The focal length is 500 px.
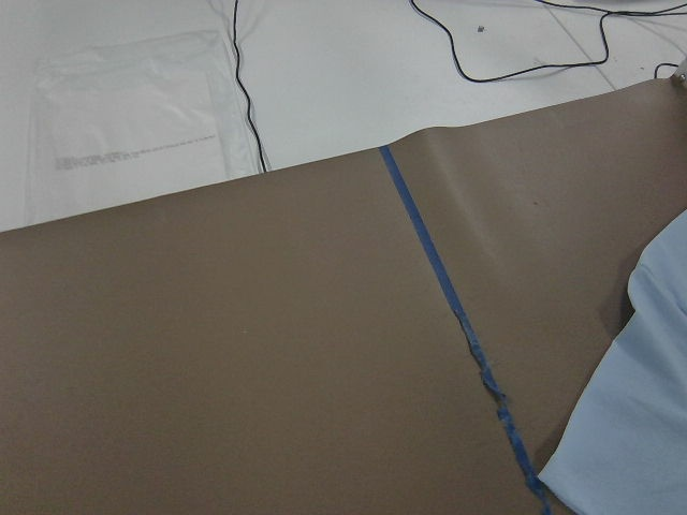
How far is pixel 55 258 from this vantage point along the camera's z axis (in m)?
0.457

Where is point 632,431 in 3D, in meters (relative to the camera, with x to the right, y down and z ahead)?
(0.226, 0.134, 0.390)

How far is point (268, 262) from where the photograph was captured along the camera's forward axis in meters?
0.459

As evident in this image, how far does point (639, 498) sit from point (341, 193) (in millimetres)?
353

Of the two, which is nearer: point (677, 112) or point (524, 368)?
point (524, 368)

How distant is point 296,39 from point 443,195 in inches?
16.89

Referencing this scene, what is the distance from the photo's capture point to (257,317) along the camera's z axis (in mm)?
432

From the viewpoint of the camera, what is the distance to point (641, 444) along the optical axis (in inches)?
15.15

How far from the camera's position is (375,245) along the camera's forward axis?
1.541 feet

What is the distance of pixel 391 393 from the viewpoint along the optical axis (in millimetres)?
401

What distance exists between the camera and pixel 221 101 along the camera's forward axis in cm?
70.2

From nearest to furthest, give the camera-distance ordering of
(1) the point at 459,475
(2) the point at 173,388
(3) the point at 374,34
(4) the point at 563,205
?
(1) the point at 459,475 → (2) the point at 173,388 → (4) the point at 563,205 → (3) the point at 374,34

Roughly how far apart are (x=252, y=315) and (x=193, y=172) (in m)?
0.283

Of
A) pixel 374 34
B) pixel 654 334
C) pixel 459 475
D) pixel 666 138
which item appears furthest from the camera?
pixel 374 34

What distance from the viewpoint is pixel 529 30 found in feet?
2.619

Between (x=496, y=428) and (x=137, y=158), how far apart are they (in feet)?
1.755

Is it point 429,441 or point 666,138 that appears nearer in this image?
point 429,441

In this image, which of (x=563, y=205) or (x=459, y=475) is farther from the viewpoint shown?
(x=563, y=205)

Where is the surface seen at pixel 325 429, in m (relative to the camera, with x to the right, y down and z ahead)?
(-0.014, 0.131, 0.387)

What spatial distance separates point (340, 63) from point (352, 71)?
0.078 ft

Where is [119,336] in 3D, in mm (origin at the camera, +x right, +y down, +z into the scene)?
(-189, 64, 421)

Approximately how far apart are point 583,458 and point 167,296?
0.362 metres

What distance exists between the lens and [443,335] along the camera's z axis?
0.427 meters
